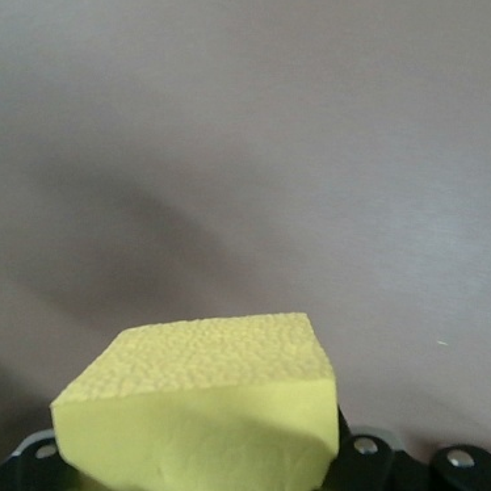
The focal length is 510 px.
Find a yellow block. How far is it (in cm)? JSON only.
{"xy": [202, 420], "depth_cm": 10.0}
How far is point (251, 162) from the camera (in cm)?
30.1
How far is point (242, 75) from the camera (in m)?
0.299
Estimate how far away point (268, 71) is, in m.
0.298
